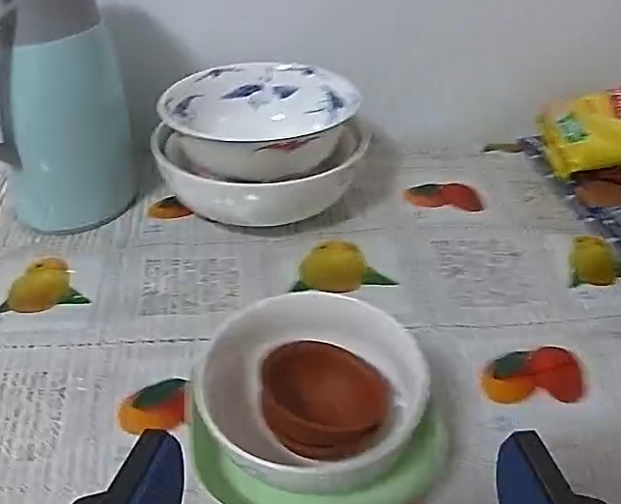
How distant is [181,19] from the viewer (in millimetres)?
564

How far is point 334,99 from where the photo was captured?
0.559 meters

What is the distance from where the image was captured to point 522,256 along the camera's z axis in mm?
508

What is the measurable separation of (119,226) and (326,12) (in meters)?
0.302

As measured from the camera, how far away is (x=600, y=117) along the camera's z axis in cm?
58.3

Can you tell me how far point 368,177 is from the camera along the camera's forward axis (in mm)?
609

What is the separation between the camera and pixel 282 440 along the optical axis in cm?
29.6

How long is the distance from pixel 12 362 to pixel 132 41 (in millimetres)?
346

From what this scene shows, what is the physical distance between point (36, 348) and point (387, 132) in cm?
45.3

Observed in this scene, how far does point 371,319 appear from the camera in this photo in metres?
0.342

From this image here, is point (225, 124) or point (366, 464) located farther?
point (225, 124)

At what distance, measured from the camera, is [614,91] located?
0.593 meters

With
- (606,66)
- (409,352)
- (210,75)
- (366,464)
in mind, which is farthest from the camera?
(606,66)

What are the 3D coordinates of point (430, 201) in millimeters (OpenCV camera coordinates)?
(117, -50, 575)

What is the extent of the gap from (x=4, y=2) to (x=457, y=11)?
457 millimetres

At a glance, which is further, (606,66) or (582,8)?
(606,66)

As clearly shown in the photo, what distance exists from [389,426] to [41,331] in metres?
0.275

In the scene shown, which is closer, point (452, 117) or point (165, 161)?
point (165, 161)

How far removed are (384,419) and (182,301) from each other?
0.687 ft

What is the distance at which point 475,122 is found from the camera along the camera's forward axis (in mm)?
688

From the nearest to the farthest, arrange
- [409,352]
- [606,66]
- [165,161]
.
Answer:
1. [409,352]
2. [165,161]
3. [606,66]

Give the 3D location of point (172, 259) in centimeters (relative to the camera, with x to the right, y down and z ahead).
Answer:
(-11.6, 0.5, 49.1)

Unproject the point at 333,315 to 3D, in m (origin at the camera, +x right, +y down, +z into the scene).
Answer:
(0.014, 0.037, 0.350)
